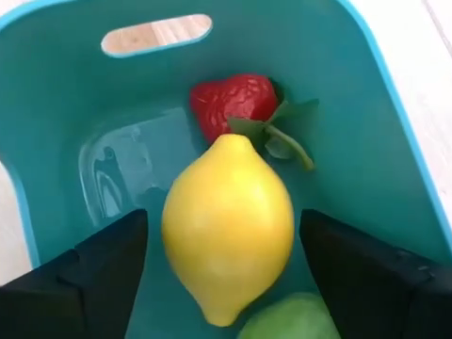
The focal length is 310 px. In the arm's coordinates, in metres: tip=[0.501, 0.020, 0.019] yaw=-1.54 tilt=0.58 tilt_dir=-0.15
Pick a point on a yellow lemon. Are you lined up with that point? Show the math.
Yellow lemon: pixel (227, 226)
Spot straight below the gripper: (227, 225)
Error right in the picture ≈ -0.005 m
Error up in the picture ≈ -0.002 m
Picture right, in the arm's axes = (cos(yaw), sin(yaw)) = (cos(-1.54), sin(-1.54)) = (0.031, -1.000)
Picture up, in the arm's axes = (-sin(yaw), cos(yaw)) = (1.000, 0.031)
Move = error right × picture right + error up × picture up = -0.005 × (0.031, -1.000) + (-0.002) × (1.000, 0.031) = (-0.002, 0.005) m
Target = tip + move = (0.501, 0.020) + (-0.002, 0.005) = (0.499, 0.025) m
Length of the move = √((-0.002)² + 0.005²) = 0.005 m
Lined up (within 0.02 m)? 0.005 < 0.02, so yes
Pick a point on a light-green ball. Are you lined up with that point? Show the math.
Light-green ball: pixel (291, 319)
Spot straight below the gripper: (227, 225)
Error right in the picture ≈ 0.015 m
Error up in the picture ≈ -0.028 m
Picture right, in the arm's axes = (cos(yaw), sin(yaw)) = (cos(-1.54), sin(-1.54)) = (0.031, -1.000)
Picture up, in the arm's axes = (-sin(yaw), cos(yaw)) = (1.000, 0.031)
Move = error right × picture right + error up × picture up = 0.015 × (0.031, -1.000) + (-0.028) × (1.000, 0.031) = (-0.028, -0.016) m
Target = tip + move = (0.501, 0.020) + (-0.028, -0.016) = (0.473, 0.004) m
Length of the move = √((-0.028)² + (-0.016)²) = 0.032 m
Lined up (within 0.02 m)? 0.032 ≥ 0.02, so no
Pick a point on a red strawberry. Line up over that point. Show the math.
Red strawberry: pixel (235, 102)
Spot straight below the gripper: (227, 225)
Error right in the picture ≈ 0.001 m
Error up in the picture ≈ 0.042 m
Picture right, in the arm's axes = (cos(yaw), sin(yaw)) = (cos(-1.54), sin(-1.54)) = (0.031, -1.000)
Picture up, in the arm's axes = (-sin(yaw), cos(yaw)) = (1.000, 0.031)
Move = error right × picture right + error up × picture up = 0.001 × (0.031, -1.000) + 0.042 × (1.000, 0.031) = (0.042, 0.000) m
Target = tip + move = (0.501, 0.020) + (0.042, 0.000) = (0.543, 0.020) m
Length of the move = √(0.042² + 0.000²) = 0.042 m
Lined up to begin with (within 0.02 m)? 0.042 ≥ 0.02, so no
